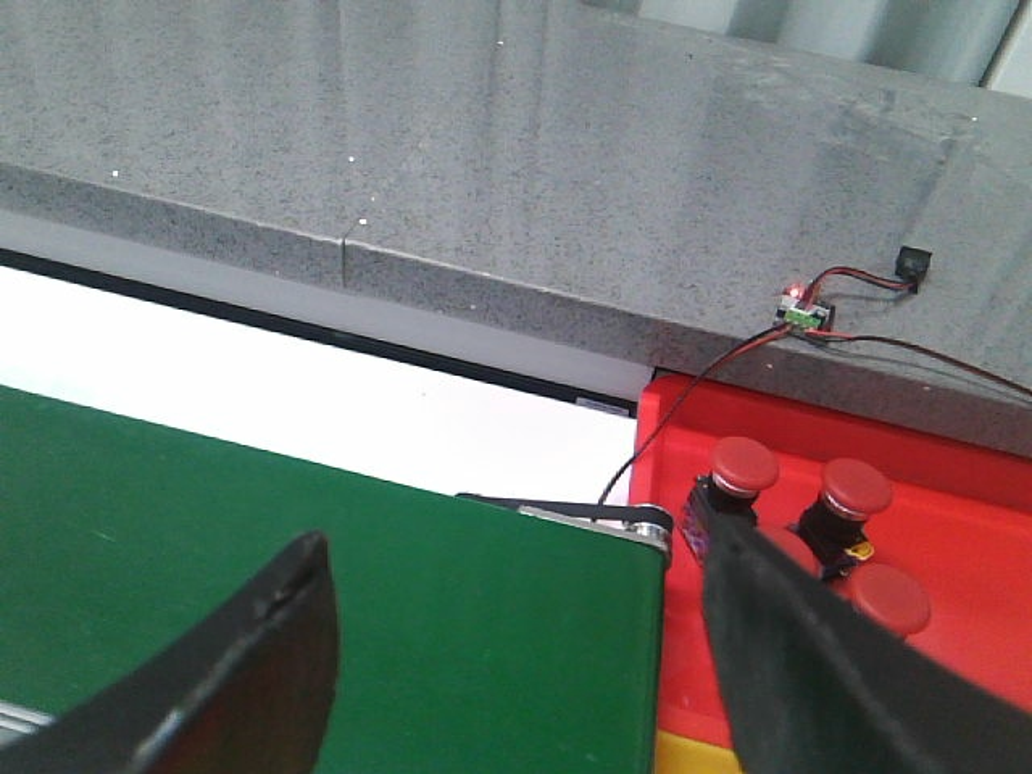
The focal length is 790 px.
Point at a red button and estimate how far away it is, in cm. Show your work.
Location: (744, 463)
Edges: (713, 466), (778, 466)
Apparent size = 778 − 713 = 65 px
Real size ≈ 3.5 cm
Depth = focal length × real size ÷ apparent size = 790 × 3.5 ÷ 65 = 42.5 cm
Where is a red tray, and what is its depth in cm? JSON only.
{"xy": [955, 528], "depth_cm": 52.3}
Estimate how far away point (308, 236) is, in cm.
51.6
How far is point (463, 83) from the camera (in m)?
0.744
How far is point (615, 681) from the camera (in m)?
0.339
